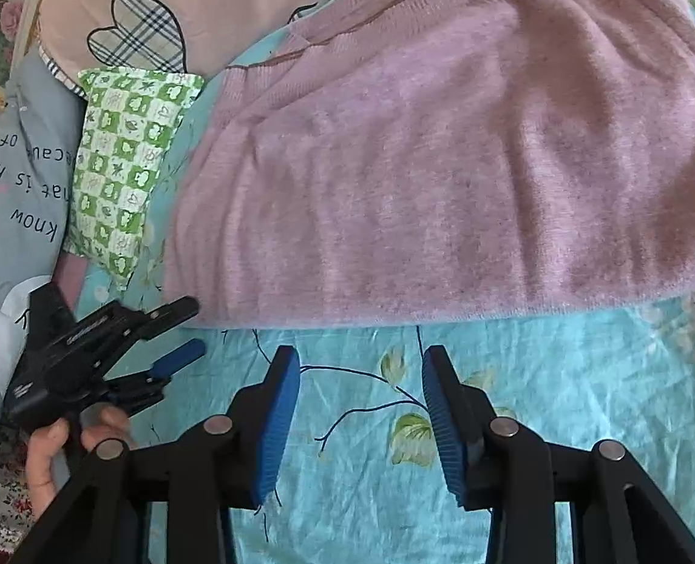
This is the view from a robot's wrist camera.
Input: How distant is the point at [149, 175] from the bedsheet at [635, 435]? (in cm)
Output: 64.0 centimeters.
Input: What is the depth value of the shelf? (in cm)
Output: I'd need a view that shows the shelf, and this one doesn't.
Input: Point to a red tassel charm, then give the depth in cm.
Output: This photo doesn't show any red tassel charm.
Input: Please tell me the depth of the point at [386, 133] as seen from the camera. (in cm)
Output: 24.2 centimeters.
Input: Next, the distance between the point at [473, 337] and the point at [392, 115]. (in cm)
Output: 16.0 centimeters.
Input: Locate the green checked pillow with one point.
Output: [126, 162]
